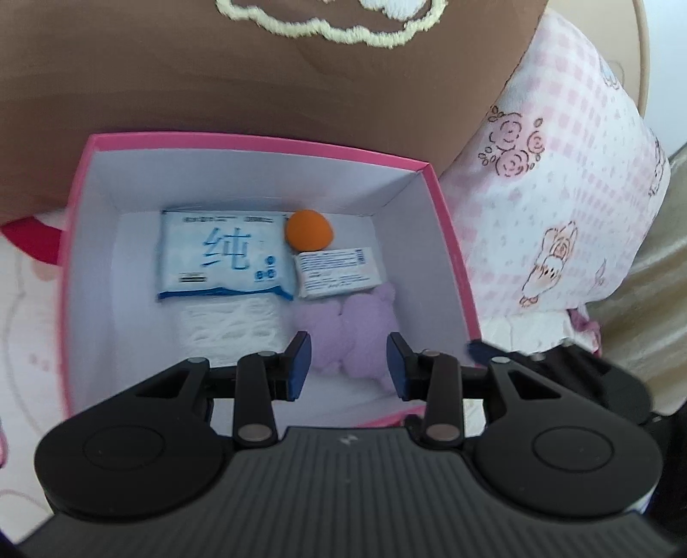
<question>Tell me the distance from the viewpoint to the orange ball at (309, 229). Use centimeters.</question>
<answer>The orange ball at (309, 229) has a depth from the camera of 29.4 cm.</answer>
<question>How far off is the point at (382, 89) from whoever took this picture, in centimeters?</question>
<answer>The point at (382, 89) sits 21.2 cm from the camera.</answer>
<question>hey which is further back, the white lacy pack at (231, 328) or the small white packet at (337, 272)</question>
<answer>Between the white lacy pack at (231, 328) and the small white packet at (337, 272), the more distant from the lens is the small white packet.</answer>
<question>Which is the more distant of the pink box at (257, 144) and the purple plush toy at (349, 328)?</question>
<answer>Of the pink box at (257, 144) and the purple plush toy at (349, 328), the more distant from the viewpoint is the purple plush toy.</answer>
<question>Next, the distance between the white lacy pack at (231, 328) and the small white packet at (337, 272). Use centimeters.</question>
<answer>Straight-line distance, the white lacy pack at (231, 328) to the small white packet at (337, 272): 11.2 cm.</answer>
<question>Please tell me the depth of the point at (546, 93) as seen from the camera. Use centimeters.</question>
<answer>From the viewpoint of this photo, the point at (546, 93) is 24.8 cm away.</answer>
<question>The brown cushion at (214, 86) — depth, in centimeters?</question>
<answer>The brown cushion at (214, 86) has a depth from the camera of 17.7 cm.</answer>
